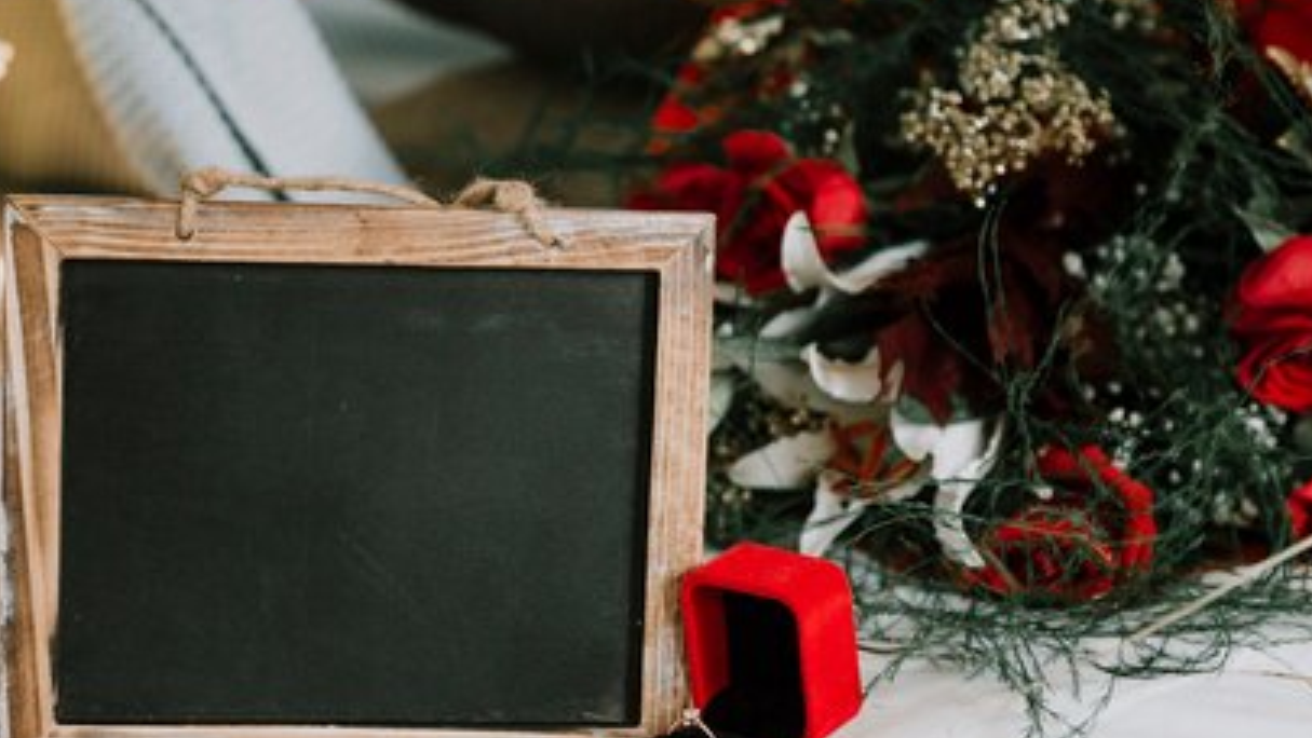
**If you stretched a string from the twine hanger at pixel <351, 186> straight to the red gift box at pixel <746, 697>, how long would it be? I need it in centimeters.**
21

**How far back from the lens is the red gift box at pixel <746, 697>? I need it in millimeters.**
930

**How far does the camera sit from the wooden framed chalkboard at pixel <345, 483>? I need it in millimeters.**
934

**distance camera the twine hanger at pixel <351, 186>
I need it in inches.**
37

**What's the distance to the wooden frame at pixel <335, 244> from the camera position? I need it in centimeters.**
93

